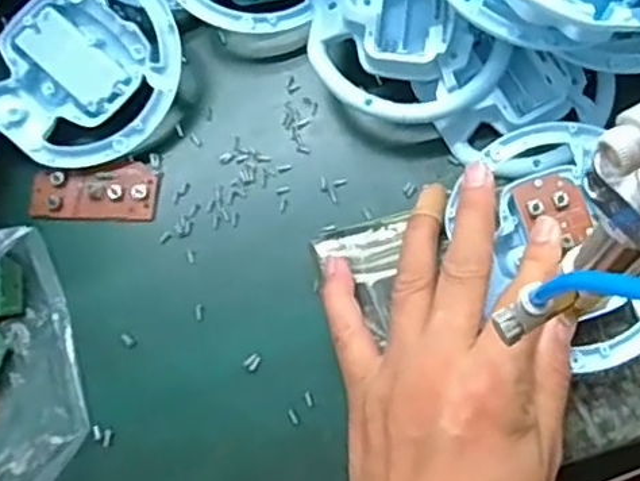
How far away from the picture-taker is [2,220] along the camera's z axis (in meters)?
0.411

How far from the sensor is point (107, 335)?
397 millimetres

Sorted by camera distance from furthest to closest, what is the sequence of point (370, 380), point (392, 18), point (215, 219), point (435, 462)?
point (215, 219), point (392, 18), point (370, 380), point (435, 462)

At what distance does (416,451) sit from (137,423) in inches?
5.86

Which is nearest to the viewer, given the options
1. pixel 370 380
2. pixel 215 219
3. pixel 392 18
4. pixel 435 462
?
pixel 435 462

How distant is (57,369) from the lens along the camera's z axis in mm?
396

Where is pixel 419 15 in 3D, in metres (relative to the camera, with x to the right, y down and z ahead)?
(0.048, -0.109, 0.362)

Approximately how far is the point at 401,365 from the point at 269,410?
88mm

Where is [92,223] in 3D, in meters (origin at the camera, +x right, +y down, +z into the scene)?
(-0.109, -0.011, 0.407)

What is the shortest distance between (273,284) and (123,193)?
0.295 ft

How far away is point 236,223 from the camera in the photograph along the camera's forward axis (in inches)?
15.65

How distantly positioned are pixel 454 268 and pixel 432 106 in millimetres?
96

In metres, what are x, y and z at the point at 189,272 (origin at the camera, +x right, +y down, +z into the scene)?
(-0.061, 0.013, 0.397)

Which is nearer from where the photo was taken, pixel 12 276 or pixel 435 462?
pixel 435 462

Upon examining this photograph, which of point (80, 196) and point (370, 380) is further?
point (80, 196)

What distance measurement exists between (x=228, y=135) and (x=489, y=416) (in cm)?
20.2

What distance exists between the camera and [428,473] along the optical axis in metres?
0.289

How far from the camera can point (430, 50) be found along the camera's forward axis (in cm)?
35.3

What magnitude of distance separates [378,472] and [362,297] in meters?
0.076

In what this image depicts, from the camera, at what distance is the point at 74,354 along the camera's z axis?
0.397 m

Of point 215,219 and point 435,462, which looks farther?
point 215,219

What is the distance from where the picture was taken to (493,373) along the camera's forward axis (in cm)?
28.0

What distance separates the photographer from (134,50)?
402mm
